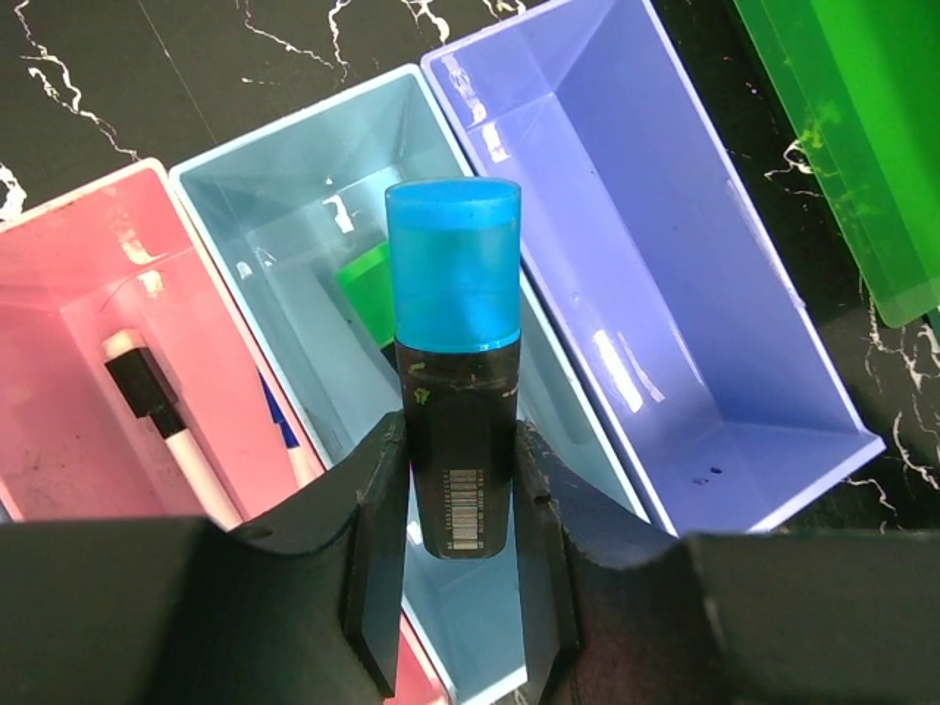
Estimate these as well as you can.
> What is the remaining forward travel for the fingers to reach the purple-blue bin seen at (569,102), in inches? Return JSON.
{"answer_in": 5.7}
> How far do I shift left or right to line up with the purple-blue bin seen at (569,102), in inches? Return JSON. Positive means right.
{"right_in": 1.6}
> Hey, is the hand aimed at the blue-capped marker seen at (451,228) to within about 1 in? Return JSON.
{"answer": false}
